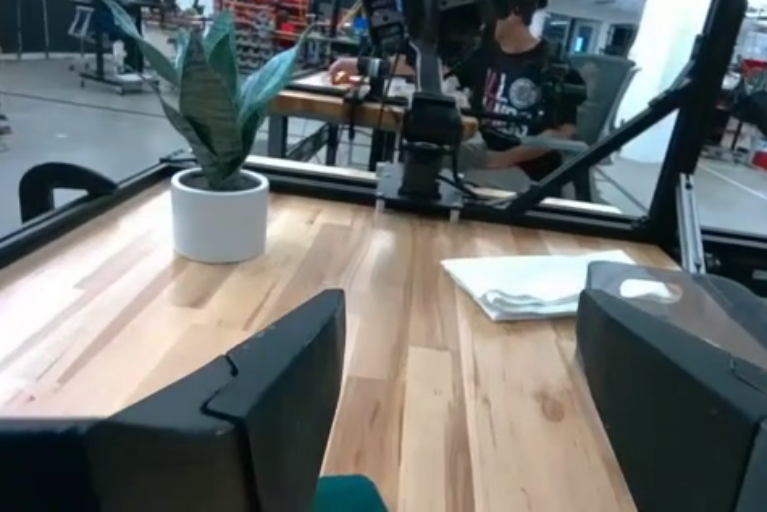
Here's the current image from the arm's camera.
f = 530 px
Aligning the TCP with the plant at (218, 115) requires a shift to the left.
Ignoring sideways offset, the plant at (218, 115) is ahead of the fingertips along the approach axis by 39 centimeters.
